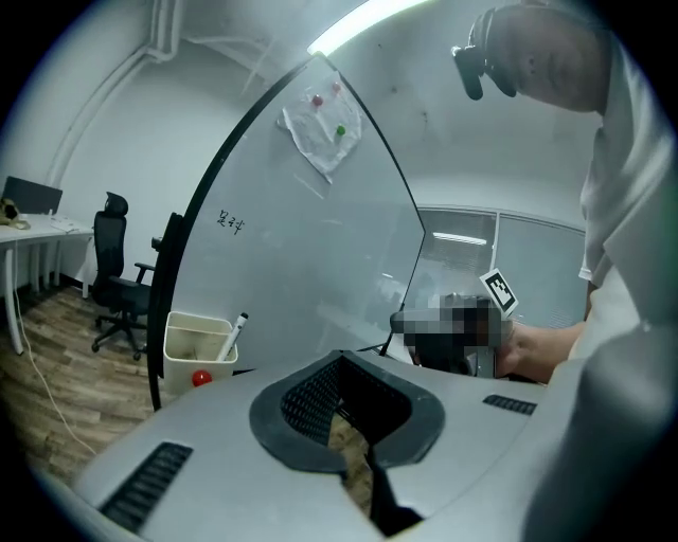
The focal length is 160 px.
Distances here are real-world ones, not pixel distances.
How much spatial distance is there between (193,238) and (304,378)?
297 millimetres

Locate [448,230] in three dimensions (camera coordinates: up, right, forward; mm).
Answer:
(493, 1266, 1610)

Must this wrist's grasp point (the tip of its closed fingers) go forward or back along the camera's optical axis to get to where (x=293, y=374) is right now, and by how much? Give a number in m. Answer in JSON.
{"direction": "back", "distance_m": 0.036}

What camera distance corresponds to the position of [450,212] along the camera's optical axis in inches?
63.89

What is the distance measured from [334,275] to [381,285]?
0.355 meters

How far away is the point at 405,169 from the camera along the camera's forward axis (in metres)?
2.148

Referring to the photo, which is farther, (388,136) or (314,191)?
(388,136)

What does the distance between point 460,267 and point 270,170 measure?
1843 mm

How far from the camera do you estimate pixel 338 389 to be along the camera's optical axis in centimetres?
9.7

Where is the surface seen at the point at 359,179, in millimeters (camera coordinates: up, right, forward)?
(304, 67, 474)

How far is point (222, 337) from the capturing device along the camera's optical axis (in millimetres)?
245

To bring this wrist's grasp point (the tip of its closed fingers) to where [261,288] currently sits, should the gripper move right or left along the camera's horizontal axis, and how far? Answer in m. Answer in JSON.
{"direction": "left", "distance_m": 0.182}

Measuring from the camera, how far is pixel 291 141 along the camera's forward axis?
289 mm

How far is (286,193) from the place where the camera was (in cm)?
32.1

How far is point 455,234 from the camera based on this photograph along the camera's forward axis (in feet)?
5.096

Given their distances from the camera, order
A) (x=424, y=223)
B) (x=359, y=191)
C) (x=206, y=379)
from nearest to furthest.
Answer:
(x=206, y=379) < (x=359, y=191) < (x=424, y=223)

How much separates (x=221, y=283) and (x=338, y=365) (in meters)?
0.289

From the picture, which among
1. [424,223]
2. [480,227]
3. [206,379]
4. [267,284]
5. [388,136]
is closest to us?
[206,379]

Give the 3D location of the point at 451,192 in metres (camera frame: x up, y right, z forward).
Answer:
(1.012, 1.411, 1.639)

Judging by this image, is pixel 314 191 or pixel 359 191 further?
pixel 359 191

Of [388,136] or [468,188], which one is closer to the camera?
[468,188]

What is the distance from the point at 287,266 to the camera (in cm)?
37.3

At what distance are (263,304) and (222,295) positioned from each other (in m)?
0.094

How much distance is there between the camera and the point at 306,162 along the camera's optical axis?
33.1cm

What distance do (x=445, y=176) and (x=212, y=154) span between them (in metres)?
2.483

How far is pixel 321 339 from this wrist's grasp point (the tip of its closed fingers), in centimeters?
46.3

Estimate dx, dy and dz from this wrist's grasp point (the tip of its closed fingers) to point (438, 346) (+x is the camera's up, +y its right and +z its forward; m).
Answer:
(-0.051, 0.131, 0.082)
